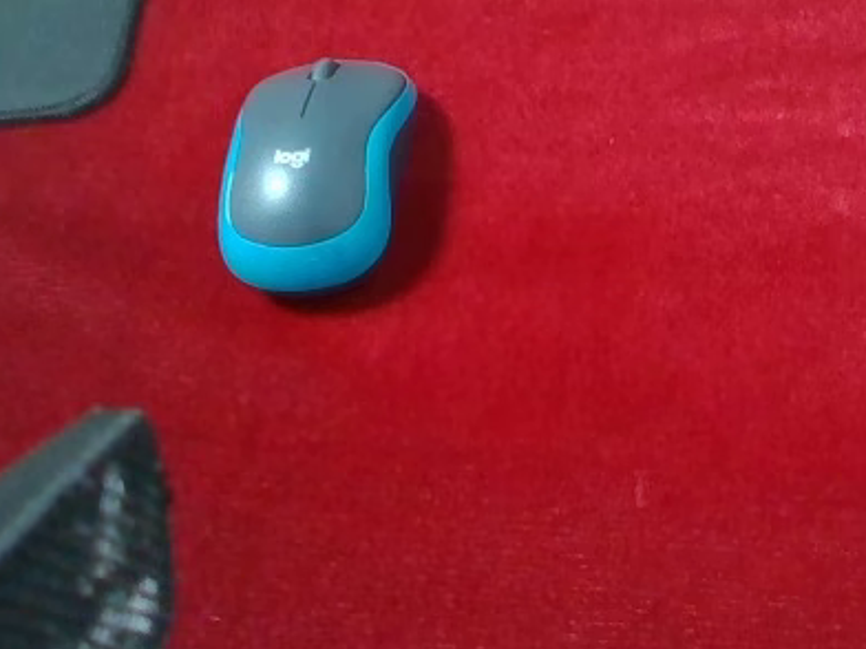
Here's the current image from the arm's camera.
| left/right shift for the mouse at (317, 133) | left: 10.2 cm |
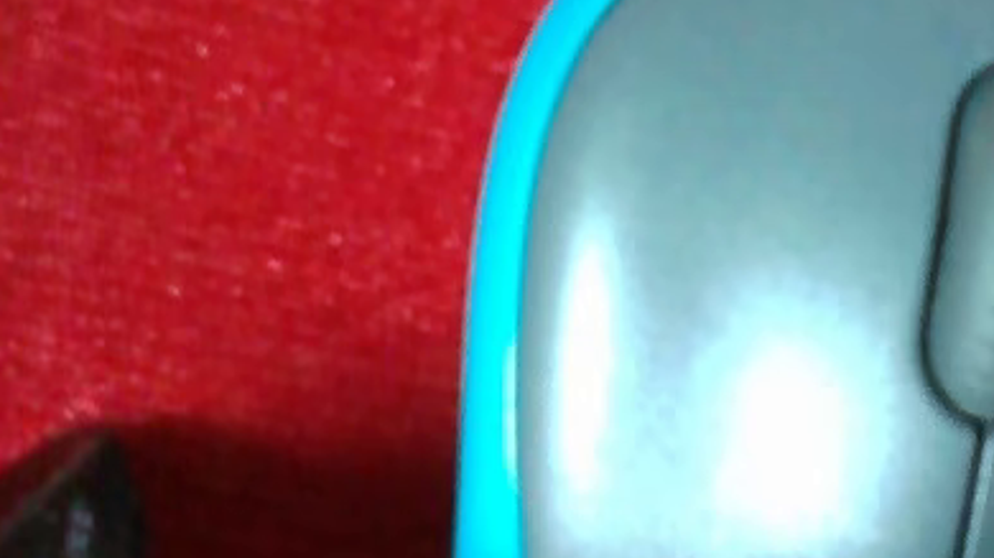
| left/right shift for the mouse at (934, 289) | right: 1.1 cm |
